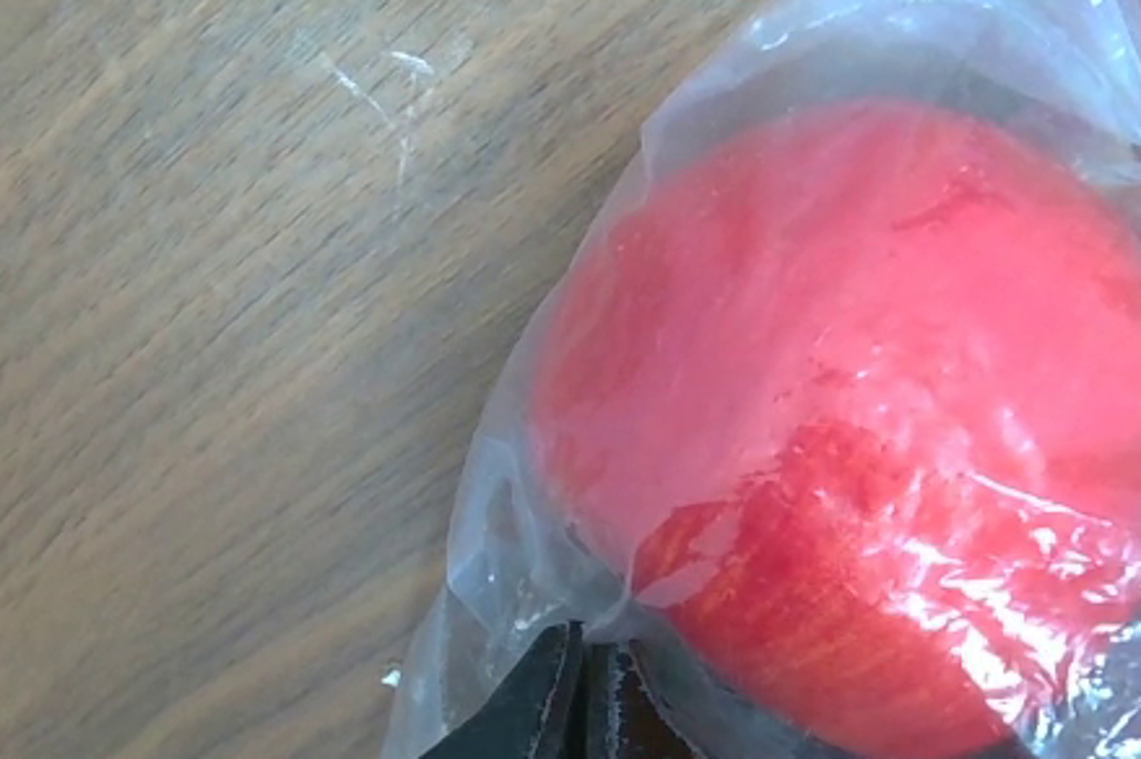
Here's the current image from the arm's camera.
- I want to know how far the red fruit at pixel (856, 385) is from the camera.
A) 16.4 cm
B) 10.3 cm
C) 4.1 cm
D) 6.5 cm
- B)
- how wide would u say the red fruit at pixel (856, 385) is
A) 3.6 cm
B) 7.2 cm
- B)
